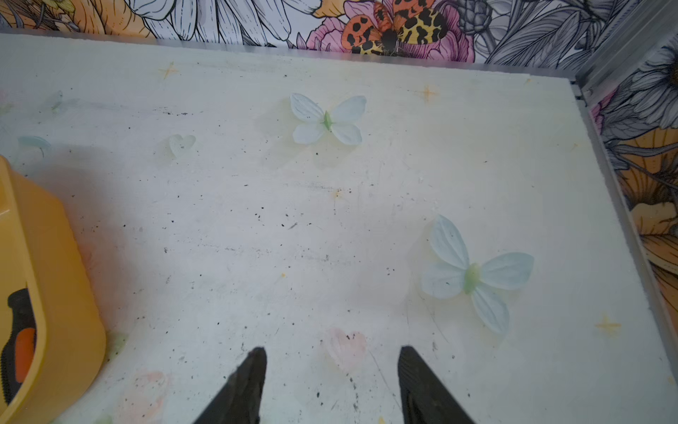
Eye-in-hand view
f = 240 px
Query: Depth comparison between the surface at [365, 249] and the surface at [81, 52]: which is farther?
Result: The farther one is the surface at [81, 52].
Query: i need the depth for the surface at [433, 225]
I need it in cm.
Result: I'd say 25.3 cm.
Query: How far off is the surface at [81, 52] from the surface at [115, 76]? I need it in cm.
Result: Approximately 8.3 cm.
Query: What's the z-distance of the surface at [258, 47] from the camera? I need it in cm.
Result: That's 36.0 cm.
Query: Say the depth of the surface at [115, 76]. I need it in cm.
Result: Roughly 33.7 cm from the viewpoint.
